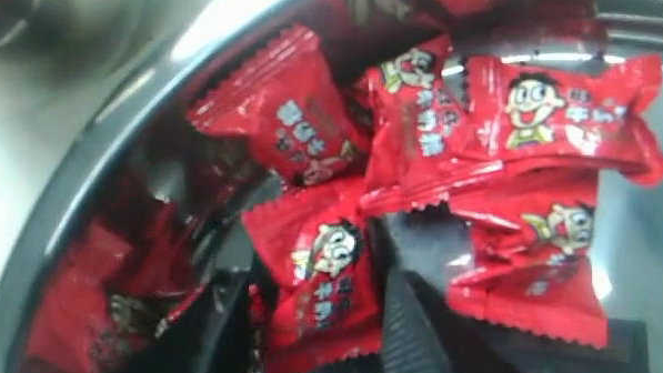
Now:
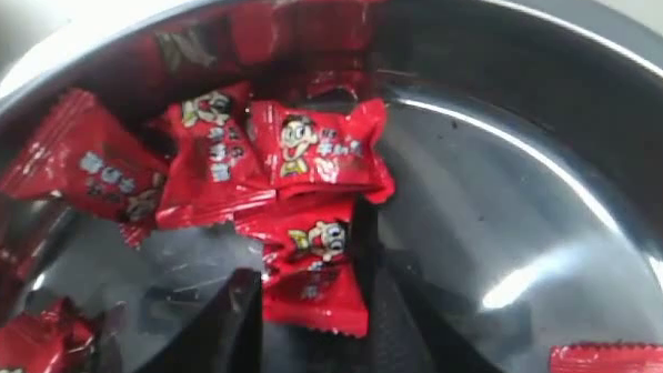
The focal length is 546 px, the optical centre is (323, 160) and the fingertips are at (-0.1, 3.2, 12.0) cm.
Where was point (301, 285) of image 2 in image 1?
[529, 280]
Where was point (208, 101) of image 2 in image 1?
[410, 61]
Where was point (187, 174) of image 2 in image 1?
[392, 149]
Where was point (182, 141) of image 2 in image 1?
[387, 110]
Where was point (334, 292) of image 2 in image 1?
[569, 292]
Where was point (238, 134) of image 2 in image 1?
[448, 98]
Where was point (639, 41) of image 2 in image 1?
out of view
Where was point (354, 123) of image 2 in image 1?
[611, 85]
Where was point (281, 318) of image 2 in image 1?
[498, 315]
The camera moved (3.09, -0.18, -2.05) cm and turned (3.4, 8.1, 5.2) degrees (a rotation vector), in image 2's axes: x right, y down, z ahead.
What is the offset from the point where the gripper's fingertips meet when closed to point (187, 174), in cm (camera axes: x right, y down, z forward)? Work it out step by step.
In image 1: (392, 149)
Lens distortion: small
With the camera's turn undone = (392, 149) rotated by (-3.4, -8.1, -5.2) degrees = (315, 179)
Shift in x = 315 - 187 = 128 px
Pixels from centre = 315 - 323 = -8 px
Depth = (focal length * move right - pixels from centre * move ahead) / shift = (546 * 3.09 - (-8) * (-2.05)) / 128 = (1687.14 - 16.4) / 128 = 1670.74 / 128 = 13.1 cm
Right of the camera = (x - centre x) * depth / focal length = (187 - 323) * 13.1 / 546 = -3.3 cm
Down from the camera = (y - centre y) * depth / focal length = (174 - 160) * 13.1 / 546 = 0.3 cm
From the fingertips = (right, down, depth) - fingertips = (-3.3, 0.3, 13.1) - (-0.1, 3.2, 12.0) = (-3.2, -2.9, 1.1) cm
Between the fingers? no
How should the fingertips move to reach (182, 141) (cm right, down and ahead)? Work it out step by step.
In image 1: (387, 110)
Lens distortion: small
With the camera's turn undone = (387, 110) rotated by (-3.4, -8.1, -5.2) degrees = (306, 141)
Shift in x = 306 - 182 = 124 px
Pixels from centre = 306 - 323 = -17 px
Depth = (focal length * move right - pixels from centre * move ahead) / shift = (546 * 3.09 - (-17) * (-2.05)) / 124 = (1687.14 - 34.85) / 124 = 1652.29 / 124 = 13.3 cm
Right of the camera = (x - centre x) * depth / focal length = (182 - 323) * 13.3 / 546 = -3.4 cm
Down from the camera = (y - centre y) * depth / focal length = (141 - 160) * 13.3 / 546 = -0.5 cm
From the fingertips = (right, down, depth) - fingertips = (-3.4, -0.5, 13.3) - (-0.1, 3.2, 12.0) = (-3.3, -3.7, 1.3) cm
Between the fingers? no
